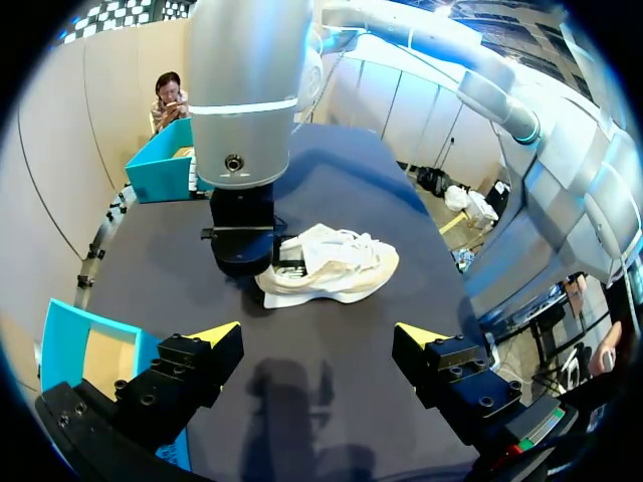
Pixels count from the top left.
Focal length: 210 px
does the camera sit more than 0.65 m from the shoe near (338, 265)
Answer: No
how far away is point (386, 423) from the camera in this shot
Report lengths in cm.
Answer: 25.7 cm
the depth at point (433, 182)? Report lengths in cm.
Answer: 216.2 cm
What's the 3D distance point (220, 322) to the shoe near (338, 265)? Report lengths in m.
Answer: 0.234 m
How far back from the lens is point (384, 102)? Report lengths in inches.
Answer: 70.1 in
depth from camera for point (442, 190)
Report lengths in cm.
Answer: 213.7 cm
